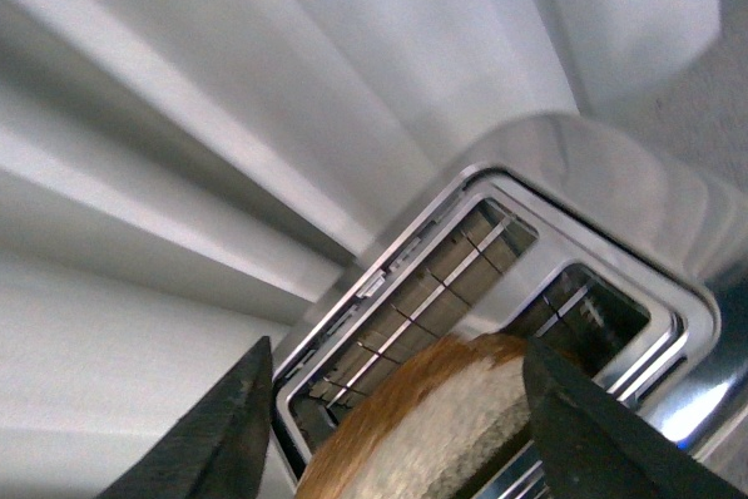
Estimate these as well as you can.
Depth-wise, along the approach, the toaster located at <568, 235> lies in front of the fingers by 0.101m.
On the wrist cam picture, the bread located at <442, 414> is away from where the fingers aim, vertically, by 0.055m down.
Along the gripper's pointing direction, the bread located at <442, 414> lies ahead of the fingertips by 0.031m.
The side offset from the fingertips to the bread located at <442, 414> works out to 0.022m to the right.
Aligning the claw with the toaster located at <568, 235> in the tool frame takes 0.082m to the right and 0.031m down.
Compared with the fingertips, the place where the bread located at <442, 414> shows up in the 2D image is lower.
